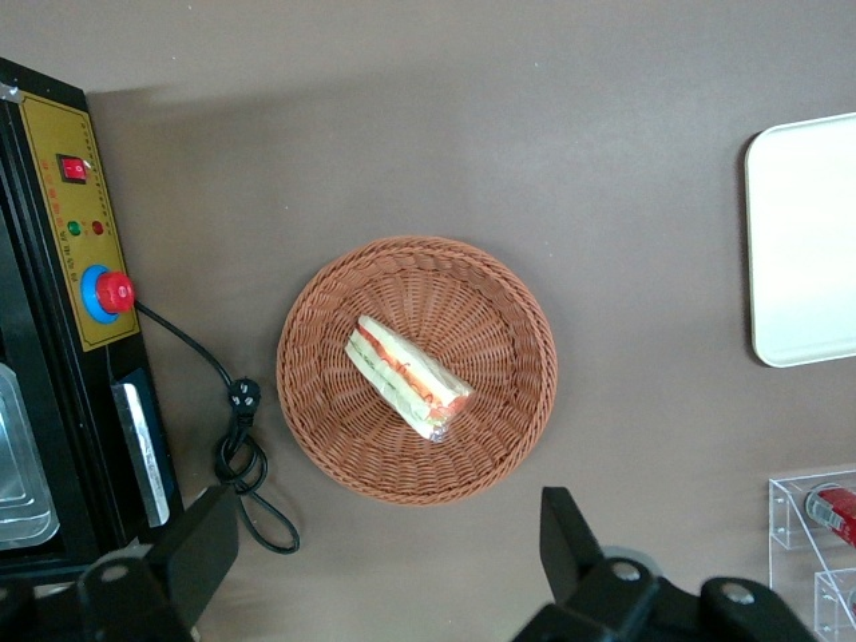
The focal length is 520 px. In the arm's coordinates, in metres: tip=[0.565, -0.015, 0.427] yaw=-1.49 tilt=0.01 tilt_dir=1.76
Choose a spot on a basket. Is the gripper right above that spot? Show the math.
Basket: at (435, 290)
Spot straight below the gripper: (420, 313)
Error right in the picture ≈ 0.016 m
Error up in the picture ≈ 0.025 m
Picture right, in the arm's axes = (cos(yaw), sin(yaw)) = (cos(-1.49), sin(-1.49)) = (0.081, -0.997)
Picture up, in the arm's axes = (-sin(yaw), cos(yaw)) = (0.997, 0.081)
Move = error right · picture right + error up · picture up = 0.016 · (0.081, -0.997) + 0.025 · (0.997, 0.081) = (0.026, -0.014) m
Goal = tip + move = (0.565, -0.015) + (0.026, -0.014) = (0.591, -0.029) m
Length of the move = √(0.026² + (-0.014)²) = 0.030 m
Lined up (within 0.02 m)? 0.030 ≥ 0.02, so no
